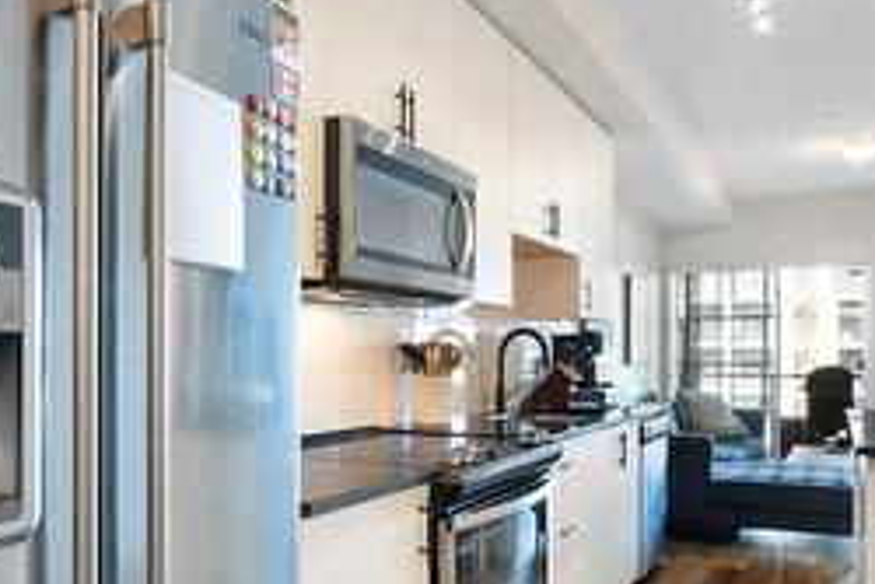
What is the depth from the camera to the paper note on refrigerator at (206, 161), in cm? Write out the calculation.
Opposite edges: (206, 87), (206, 267)
Real size across the line of sight ≈ 22.8 cm
Size in pixels = 267 - 87 = 180 px
Focal length ≈ 830 px
Distance from the camera = focal length * real size / size in pixels = 830 * 22.8 / 180 = 105.1 cm
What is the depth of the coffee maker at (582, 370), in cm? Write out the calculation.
Opposite edges: (584, 322), (584, 407)
Real size across the line of sight ≈ 39.0 cm
Size in pixels = 407 - 322 = 85 px
Distance from the camera = focal length * real size / size in pixels = 830 * 39.0 / 85 = 380.8 cm
